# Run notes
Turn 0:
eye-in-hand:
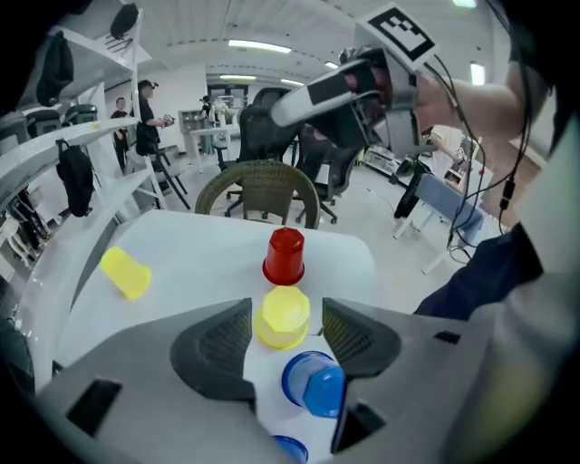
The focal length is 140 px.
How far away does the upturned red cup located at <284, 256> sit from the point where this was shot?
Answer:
About 17.6 centimeters.
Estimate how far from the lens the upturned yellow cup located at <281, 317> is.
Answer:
Depth: 11.5 centimeters.
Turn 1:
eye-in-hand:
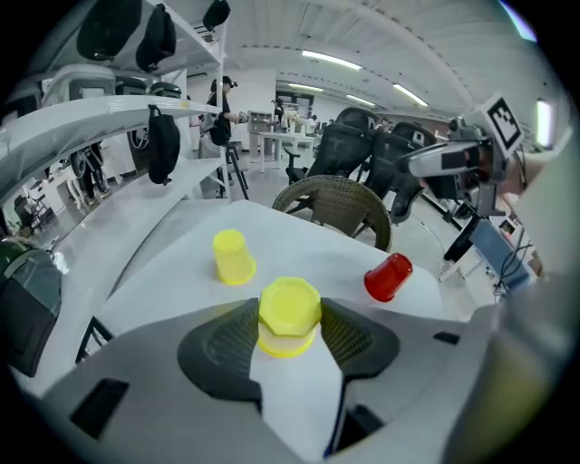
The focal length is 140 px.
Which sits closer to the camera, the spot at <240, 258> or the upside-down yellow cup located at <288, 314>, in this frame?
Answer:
That would be the upside-down yellow cup located at <288, 314>.
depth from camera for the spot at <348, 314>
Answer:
Somewhere near 7.6 centimeters.
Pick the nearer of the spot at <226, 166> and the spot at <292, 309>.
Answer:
It looks like the spot at <292, 309> is nearer.
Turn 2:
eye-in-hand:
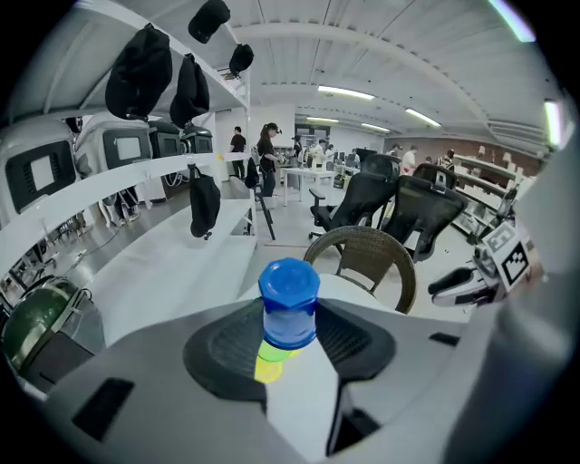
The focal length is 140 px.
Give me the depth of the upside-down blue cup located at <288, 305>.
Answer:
Its depth is about 9.9 centimeters.
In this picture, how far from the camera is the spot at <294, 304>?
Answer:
About 9.9 centimeters from the camera.
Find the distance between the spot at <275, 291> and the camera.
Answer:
10.4 centimeters.
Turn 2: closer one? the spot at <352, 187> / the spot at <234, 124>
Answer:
The spot at <352, 187> is nearer.
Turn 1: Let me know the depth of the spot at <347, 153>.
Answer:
84.1 centimeters.
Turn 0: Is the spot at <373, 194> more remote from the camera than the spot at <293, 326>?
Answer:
yes
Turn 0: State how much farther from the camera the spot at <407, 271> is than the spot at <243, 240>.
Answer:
79.5 centimeters behind.
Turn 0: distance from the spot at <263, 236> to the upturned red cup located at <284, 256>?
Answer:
I'd say 12.1 centimeters.
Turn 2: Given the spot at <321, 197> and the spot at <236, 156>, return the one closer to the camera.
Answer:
It's the spot at <236, 156>.
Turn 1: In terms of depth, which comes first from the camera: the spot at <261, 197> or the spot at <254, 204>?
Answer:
The spot at <254, 204>.
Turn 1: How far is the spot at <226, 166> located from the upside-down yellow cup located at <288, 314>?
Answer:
Around 141.7 centimeters, point to point.
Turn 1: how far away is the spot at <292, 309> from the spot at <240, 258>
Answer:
Around 12.7 centimeters, point to point.
